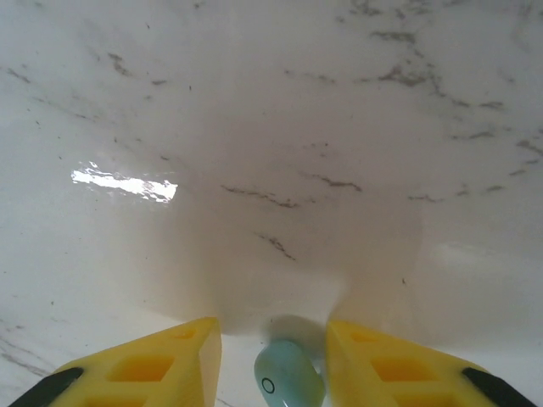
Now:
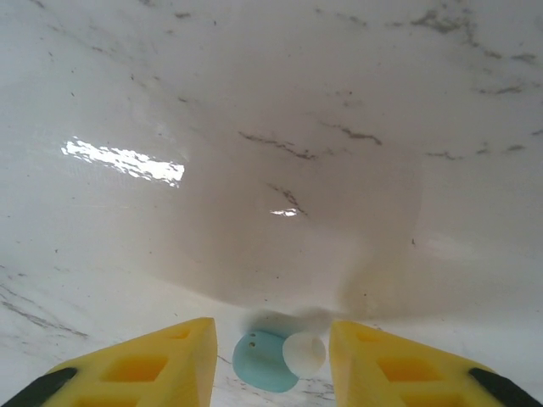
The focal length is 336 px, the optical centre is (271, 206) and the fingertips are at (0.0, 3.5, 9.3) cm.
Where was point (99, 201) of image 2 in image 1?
[91, 254]
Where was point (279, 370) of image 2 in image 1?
out of view
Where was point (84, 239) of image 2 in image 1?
[79, 291]
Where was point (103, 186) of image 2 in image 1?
[93, 240]
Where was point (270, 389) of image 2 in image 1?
out of view
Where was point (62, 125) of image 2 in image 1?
[50, 186]
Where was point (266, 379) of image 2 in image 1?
out of view
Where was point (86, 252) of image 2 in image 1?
[82, 303]
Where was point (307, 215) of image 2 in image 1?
[295, 260]
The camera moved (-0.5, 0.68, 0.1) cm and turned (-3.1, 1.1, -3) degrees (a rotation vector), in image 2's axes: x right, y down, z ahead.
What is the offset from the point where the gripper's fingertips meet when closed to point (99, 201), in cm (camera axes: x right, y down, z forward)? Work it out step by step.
Match in image 1: (91, 254)
Lens distortion: small
Corrected for the turn = (91, 254) rotated by (3.1, -1.1, 3) degrees = (82, 226)
Disparity in y = 226 - 201 = 25 px
Pixels from centre = 226 - 206 = 20 px
Depth = (focal length * move down - pixels from centre * move ahead) / disparity = (336 * 0.68 - 20 * 0.1) / 25 = (228.48 - 2) / 25 = 226.48 / 25 = 9.1 cm
Right of the camera = (x - centre x) * depth / focal length = (99 - 271) * 9.1 / 336 = -4.7 cm
Down from the camera = (y - centre y) * depth / focal length = (201 - 206) * 9.1 / 336 = -0.1 cm
From the fingertips = (right, down, depth) - fingertips = (-4.7, -0.1, 9.1) - (0.0, 3.5, 9.3) = (-4.7, -3.6, -0.2) cm
Would the fingertips close on that exact spot? no
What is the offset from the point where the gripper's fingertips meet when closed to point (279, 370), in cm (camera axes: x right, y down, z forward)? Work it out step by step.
Match in image 1: out of view, so can't triangulate
Depth by eye ≈ 9.5 cm
Right of the camera = (x - centre x) * depth / focal length = (279 - 271) * 9.5 / 336 = 0.2 cm
Down from the camera = (y - centre y) * depth / focal length = (370 - 206) * 9.5 / 336 = 4.6 cm
From the fingertips = (right, down, depth) - fingertips = (0.2, 4.6, 9.5) - (0.0, 3.5, 9.3) = (0.2, 1.1, 0.2) cm
Would the fingertips close on that exact spot? maybe
